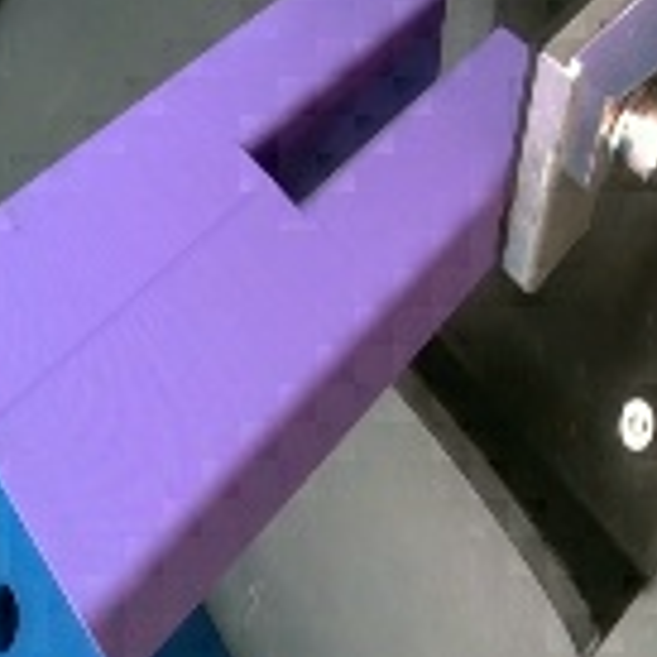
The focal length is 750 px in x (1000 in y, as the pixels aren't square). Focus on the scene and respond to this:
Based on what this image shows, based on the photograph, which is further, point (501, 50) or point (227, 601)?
point (227, 601)

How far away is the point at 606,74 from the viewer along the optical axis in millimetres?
109

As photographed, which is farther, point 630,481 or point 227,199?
point 630,481

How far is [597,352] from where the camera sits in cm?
22.5

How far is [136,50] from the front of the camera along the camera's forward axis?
34.7cm

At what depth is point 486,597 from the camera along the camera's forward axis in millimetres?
246

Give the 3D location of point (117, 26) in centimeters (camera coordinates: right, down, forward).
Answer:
(-9.9, -10.7, 35.5)

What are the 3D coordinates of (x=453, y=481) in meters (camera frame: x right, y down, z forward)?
(0.043, 0.039, 0.254)

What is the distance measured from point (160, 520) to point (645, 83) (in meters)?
0.09

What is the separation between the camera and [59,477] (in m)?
0.10

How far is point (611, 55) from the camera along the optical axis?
0.361ft

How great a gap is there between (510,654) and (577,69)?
171mm

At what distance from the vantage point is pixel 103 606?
9.8cm

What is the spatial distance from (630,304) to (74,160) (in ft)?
0.54

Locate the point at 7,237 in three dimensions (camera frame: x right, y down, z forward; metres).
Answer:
(-0.051, -0.011, 0.122)

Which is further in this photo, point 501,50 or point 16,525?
point 16,525

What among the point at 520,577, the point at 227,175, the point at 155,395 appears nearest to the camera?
the point at 155,395

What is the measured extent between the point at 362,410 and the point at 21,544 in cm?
20.2

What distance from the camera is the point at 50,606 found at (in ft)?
0.91

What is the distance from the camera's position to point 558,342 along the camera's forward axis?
23.1cm

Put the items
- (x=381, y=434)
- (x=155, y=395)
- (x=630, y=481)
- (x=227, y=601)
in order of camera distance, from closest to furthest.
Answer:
(x=155, y=395) < (x=630, y=481) < (x=381, y=434) < (x=227, y=601)

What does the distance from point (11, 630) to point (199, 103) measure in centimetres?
22.5

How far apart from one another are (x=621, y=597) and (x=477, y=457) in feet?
0.14
